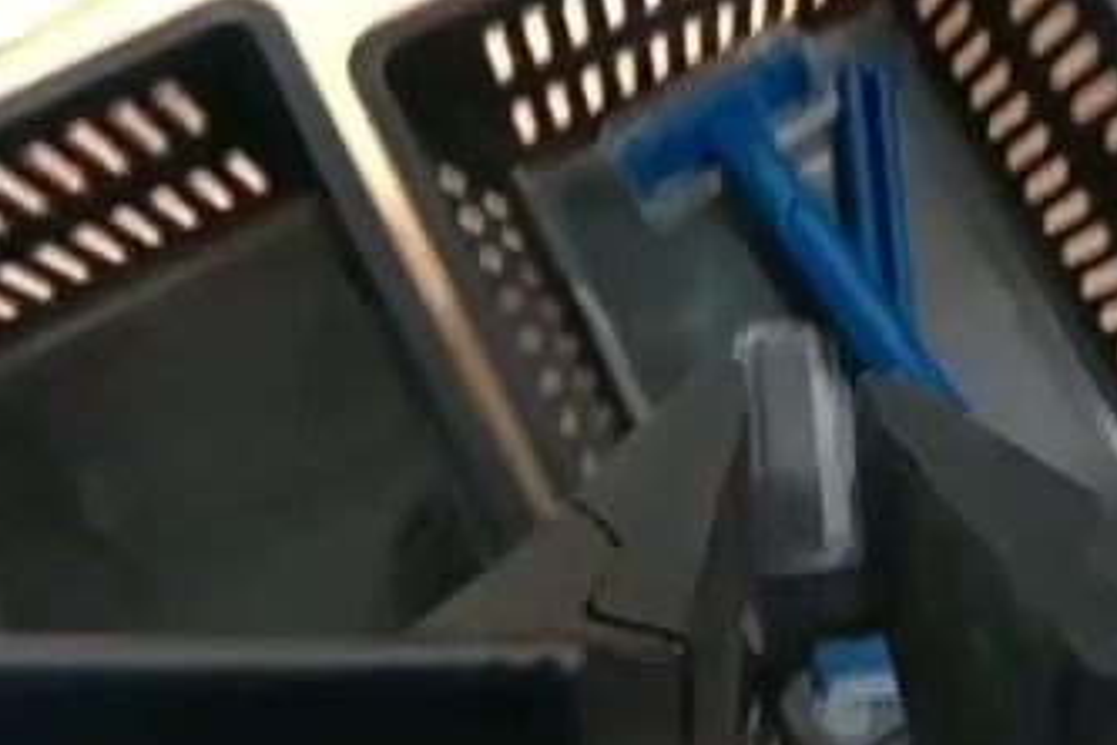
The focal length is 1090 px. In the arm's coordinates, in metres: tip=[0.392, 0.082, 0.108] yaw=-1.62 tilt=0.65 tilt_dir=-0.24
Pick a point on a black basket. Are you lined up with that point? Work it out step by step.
Black basket: pixel (1065, 196)
Spot straight below the gripper: (692, 469)
Offset right in the picture ≈ 0.065 m
Offset up in the picture ≈ 0.047 m
Picture right, in the arm's axes = (cos(yaw), sin(yaw)) = (cos(-1.62), sin(-1.62)) = (-0.049, -0.999)
Picture up, in the arm's axes = (-sin(yaw), cos(yaw)) = (0.999, -0.049)
Move = offset right × picture right + offset up × picture up = 0.065 × (-0.049, -0.999) + 0.047 × (0.999, -0.049) = (0.044, -0.067) m
Target = tip + move = (0.392, 0.082) + (0.044, -0.067) = (0.436, 0.015) m
Length of the move = √(0.044² + (-0.067)²) = 0.080 m
Lined up (within 0.02 m)? 0.080 ≥ 0.02, so no
